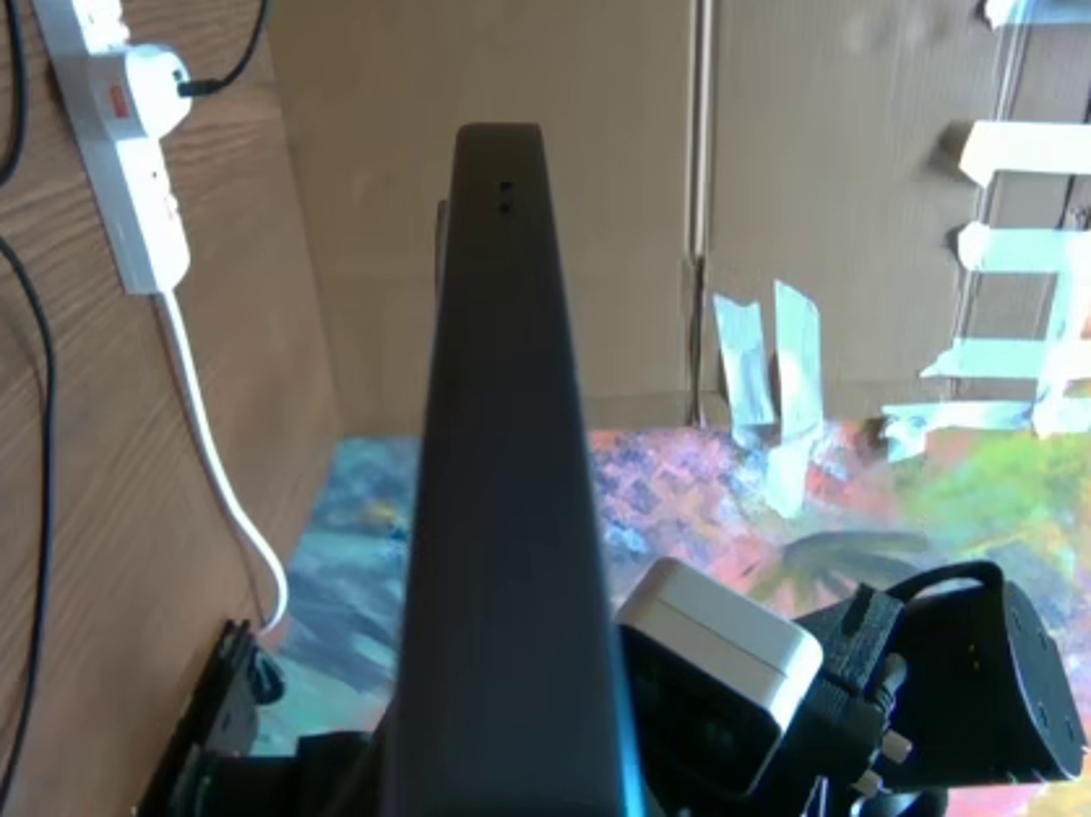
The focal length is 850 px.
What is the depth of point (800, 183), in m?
0.917
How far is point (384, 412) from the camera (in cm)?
105.9
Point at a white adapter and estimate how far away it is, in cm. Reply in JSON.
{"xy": [121, 79], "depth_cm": 47.6}
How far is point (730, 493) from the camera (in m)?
1.108
